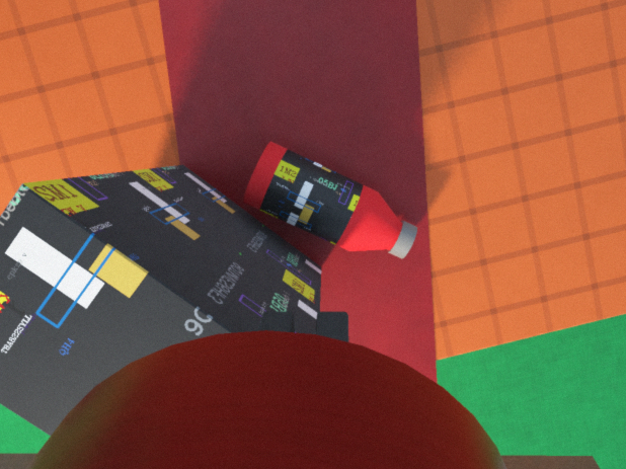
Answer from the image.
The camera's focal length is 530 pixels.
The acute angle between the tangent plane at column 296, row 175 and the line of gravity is 62 deg.
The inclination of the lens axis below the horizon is 81 deg.
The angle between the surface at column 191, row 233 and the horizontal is 90 deg.
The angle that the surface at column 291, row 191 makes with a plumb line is 89 deg.
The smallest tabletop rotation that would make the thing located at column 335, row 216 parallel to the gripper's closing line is 25 deg.
